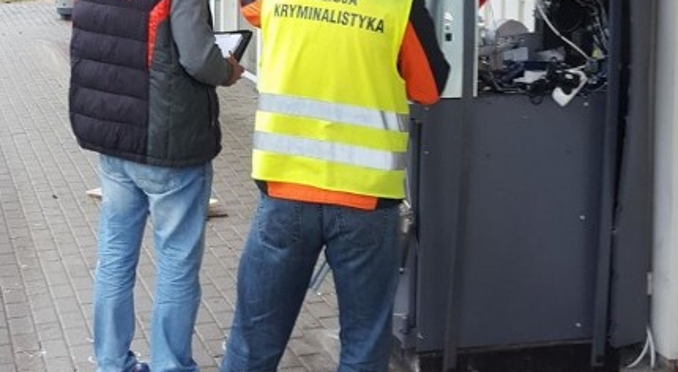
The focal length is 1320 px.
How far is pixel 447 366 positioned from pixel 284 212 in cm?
140

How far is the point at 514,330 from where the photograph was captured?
5192 mm

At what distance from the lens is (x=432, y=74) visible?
13.3 feet

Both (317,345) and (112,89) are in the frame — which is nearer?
(112,89)

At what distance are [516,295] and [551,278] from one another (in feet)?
0.51

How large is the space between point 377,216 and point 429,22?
0.61 m

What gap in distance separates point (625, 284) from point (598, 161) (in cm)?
51

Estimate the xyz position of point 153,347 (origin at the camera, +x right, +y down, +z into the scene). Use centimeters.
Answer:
(-69, 60, 496)

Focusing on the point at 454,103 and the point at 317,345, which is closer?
the point at 454,103

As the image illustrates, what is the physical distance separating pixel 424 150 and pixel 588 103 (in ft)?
2.25

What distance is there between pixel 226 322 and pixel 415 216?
1450mm

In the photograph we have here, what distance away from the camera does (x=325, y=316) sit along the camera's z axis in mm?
6197

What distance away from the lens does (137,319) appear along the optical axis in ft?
20.3

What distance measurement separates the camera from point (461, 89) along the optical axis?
486cm

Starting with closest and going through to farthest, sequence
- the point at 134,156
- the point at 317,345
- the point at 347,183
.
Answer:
the point at 347,183, the point at 134,156, the point at 317,345

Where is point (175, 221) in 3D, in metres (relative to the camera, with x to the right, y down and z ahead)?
(-0.59, 0.13, 4.82)

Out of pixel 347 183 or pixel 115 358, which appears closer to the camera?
pixel 347 183

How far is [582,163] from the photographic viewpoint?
5110 mm

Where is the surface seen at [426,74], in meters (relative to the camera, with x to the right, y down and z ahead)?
(0.27, -0.34, 4.04)

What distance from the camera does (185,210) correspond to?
15.8 feet

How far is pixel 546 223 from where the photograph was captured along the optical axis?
5.12 m

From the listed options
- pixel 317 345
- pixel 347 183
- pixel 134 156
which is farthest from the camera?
pixel 317 345

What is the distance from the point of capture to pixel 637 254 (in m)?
5.20
